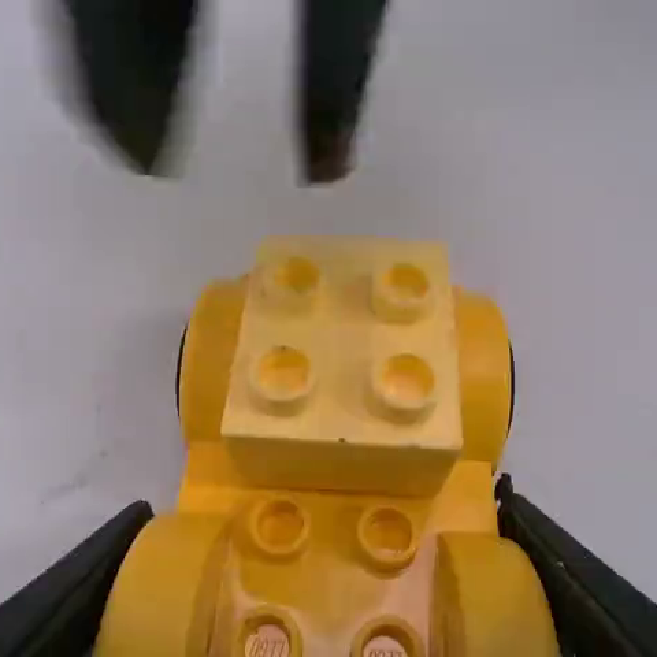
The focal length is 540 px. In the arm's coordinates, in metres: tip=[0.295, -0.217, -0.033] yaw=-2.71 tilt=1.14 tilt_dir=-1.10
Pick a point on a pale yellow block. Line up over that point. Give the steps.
Pale yellow block: at (344, 330)
Going straight down, the gripper lands at: (325, 527)
Offset right in the image ≈ 0.006 m
Offset up in the image ≈ 0.017 m
Image right, in the arm's axes = (cos(yaw), sin(yaw)) = (cos(-2.71), sin(-2.71)) = (-0.908, -0.418)
Image up, in the arm's axes = (-sin(yaw), cos(yaw)) = (0.418, -0.908)
Move = offset right * image right + offset up * image up = 0.006 * (-0.908, -0.418) + 0.017 * (0.418, -0.908) = (0.002, -0.018) m
Goal = tip + move = (0.295, -0.217) + (0.002, -0.018) = (0.297, -0.235) m
Length of the move = sqrt(0.002^2 + (-0.018)^2) = 0.018 m
Lined up to begin with (within 0.02 m)? 0.018 < 0.02, so yes
